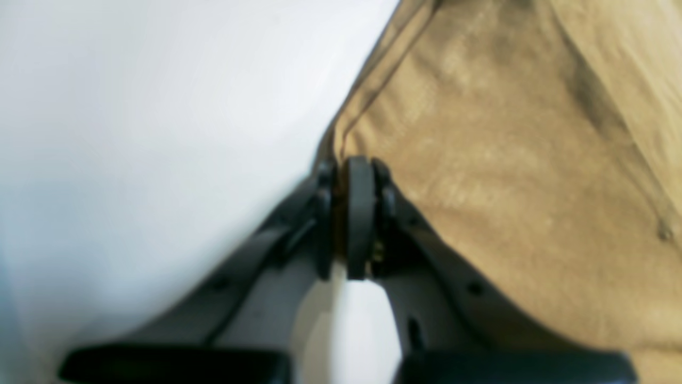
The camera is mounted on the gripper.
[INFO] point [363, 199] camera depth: 3.8 inches
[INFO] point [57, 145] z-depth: 4.0 inches
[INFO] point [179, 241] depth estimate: 4.3 inches
